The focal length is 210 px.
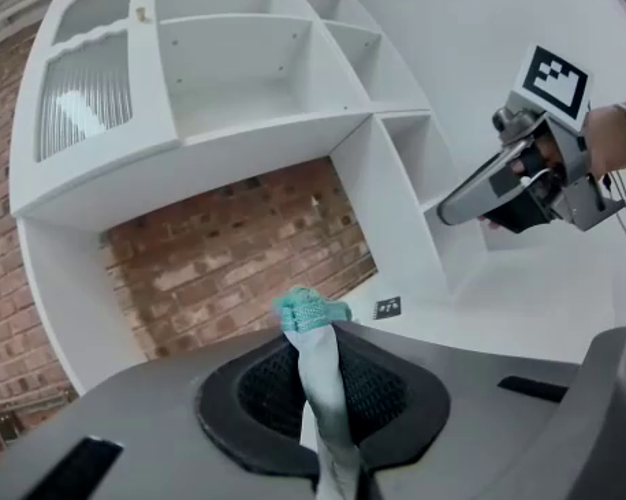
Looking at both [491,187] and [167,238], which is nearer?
[491,187]

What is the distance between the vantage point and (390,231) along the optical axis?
54.6cm

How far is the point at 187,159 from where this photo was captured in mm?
289

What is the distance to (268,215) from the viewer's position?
617 millimetres

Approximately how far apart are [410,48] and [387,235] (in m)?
0.695

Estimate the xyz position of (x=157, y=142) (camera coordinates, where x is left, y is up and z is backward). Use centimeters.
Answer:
(21.4, 14.1, -22.0)

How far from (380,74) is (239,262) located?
792 millimetres

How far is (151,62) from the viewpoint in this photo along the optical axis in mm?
203

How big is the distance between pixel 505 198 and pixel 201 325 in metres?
0.659

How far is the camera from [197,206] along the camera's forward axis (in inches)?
20.87

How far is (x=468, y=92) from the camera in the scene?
45.5cm

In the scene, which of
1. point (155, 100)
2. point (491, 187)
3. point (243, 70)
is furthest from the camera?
point (243, 70)

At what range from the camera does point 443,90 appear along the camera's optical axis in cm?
50.9

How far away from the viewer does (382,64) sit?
53.1cm

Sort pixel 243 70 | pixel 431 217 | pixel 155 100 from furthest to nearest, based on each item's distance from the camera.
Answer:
pixel 431 217, pixel 243 70, pixel 155 100

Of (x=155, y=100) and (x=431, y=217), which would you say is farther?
(x=431, y=217)

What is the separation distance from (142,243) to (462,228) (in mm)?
965

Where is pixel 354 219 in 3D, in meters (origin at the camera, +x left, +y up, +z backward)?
(-0.155, 0.113, -0.753)

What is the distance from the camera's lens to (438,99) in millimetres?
537

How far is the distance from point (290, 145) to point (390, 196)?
273 mm

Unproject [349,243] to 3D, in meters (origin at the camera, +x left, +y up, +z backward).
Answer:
(-0.130, 0.021, -0.737)

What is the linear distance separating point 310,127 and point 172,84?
1.379ft

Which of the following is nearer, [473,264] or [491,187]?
[491,187]
